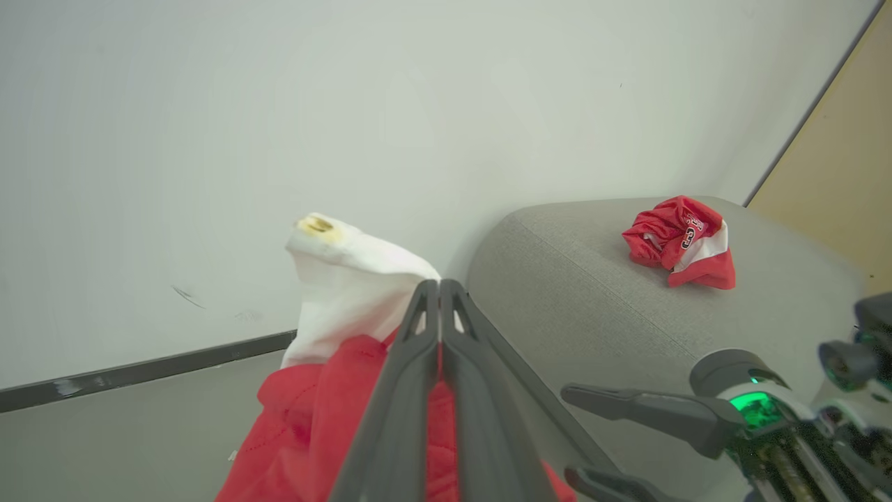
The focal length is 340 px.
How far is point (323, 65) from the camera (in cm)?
43.3
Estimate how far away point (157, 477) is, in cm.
44.6
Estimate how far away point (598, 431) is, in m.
0.522
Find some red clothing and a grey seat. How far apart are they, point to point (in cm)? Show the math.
Red clothing: at (677, 236), depth ~ 49.9 cm
Grey seat: at (605, 328), depth ~ 50.5 cm
Offset across the image ~ 17.4 cm
Depth offset = 50.5 - 49.9 = 0.6 cm
Distance = sqrt(offset across the image**2 + depth offset**2) = sqrt(17.4**2 + 0.6**2) = 17.4 cm
